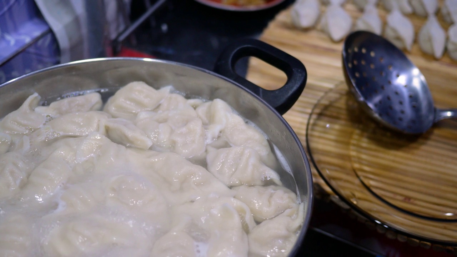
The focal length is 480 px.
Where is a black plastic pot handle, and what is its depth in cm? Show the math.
Position in the image: (272, 58)
Opposite edges: (224, 49), (302, 91)
Apparent size = √((302 − 224)² + (91 − 49)²) = 89 px
True size ≈ 7.1 cm
Depth = focal length × true size ÷ apparent size = 480 × 7.1 ÷ 89 = 38.3 cm
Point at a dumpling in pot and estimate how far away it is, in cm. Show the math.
Position in the image: (240, 167)
Opposite edges: (206, 157), (279, 178)
Apparent size = √((279 − 206)² + (178 − 157)²) = 76 px
True size ≈ 5.8 cm
Depth = focal length × true size ÷ apparent size = 480 × 5.8 ÷ 76 = 36.6 cm
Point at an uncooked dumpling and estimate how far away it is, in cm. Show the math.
Position in the image: (432, 37)
Opposite edges: (429, 15), (435, 58)
Apparent size = √((435 − 429)² + (58 − 15)²) = 43 px
True size ≈ 5.0 cm
Depth = focal length × true size ÷ apparent size = 480 × 5.0 ÷ 43 = 55.8 cm
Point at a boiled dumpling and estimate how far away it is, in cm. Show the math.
Position in the image: (176, 176)
Opposite edges: (128, 156), (230, 195)
Apparent size = √((230 − 128)² + (195 − 156)²) = 109 px
True size ≈ 8.1 cm
Depth = focal length × true size ÷ apparent size = 480 × 8.1 ÷ 109 = 35.7 cm
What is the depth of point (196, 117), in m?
0.41
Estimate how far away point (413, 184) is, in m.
0.43
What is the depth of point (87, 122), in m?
0.38
